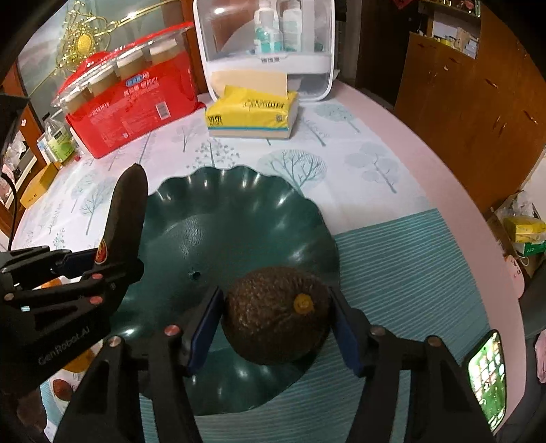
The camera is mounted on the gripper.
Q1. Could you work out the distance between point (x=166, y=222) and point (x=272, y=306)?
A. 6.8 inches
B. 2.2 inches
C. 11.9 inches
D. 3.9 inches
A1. A. 6.8 inches

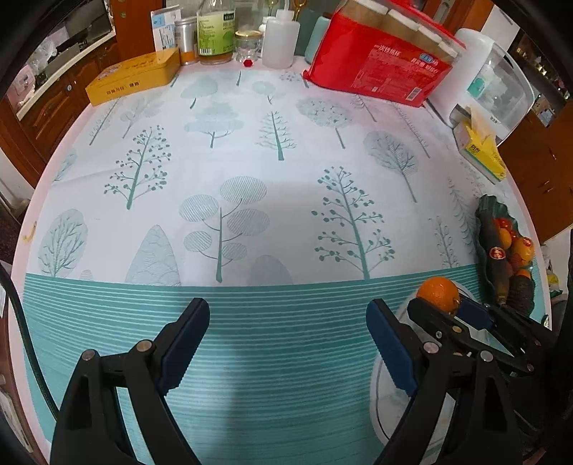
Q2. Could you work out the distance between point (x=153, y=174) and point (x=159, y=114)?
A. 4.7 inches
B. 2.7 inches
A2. A. 4.7 inches

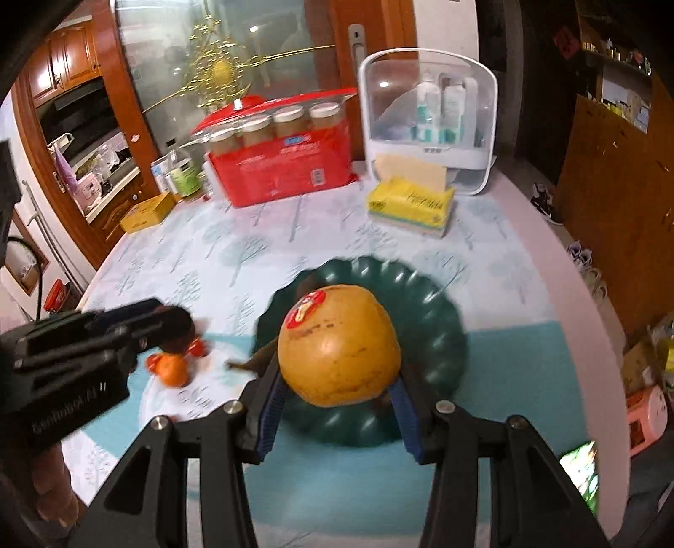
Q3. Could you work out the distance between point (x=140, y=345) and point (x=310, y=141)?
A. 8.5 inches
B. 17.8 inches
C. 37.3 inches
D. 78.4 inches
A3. B. 17.8 inches

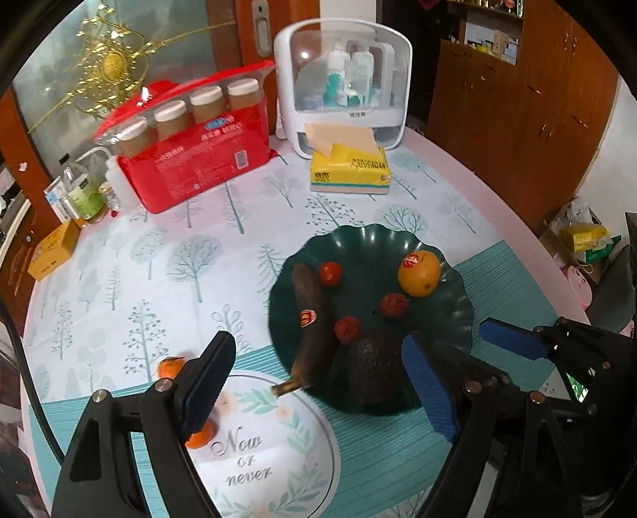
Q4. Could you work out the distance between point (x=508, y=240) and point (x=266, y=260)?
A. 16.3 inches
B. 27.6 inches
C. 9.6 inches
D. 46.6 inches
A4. A. 16.3 inches

